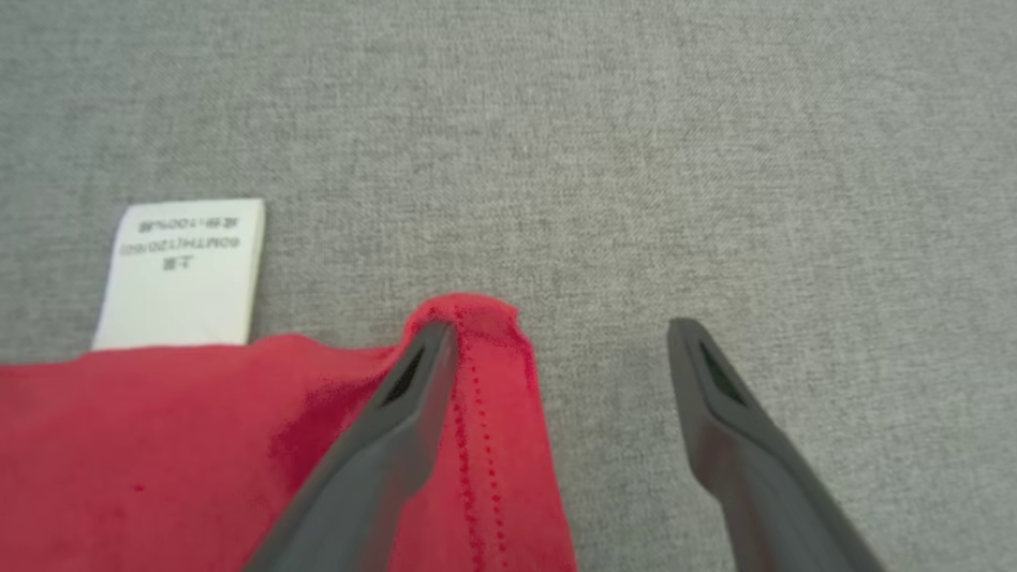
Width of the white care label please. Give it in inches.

~1.1 in

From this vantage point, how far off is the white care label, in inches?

~3.9 in

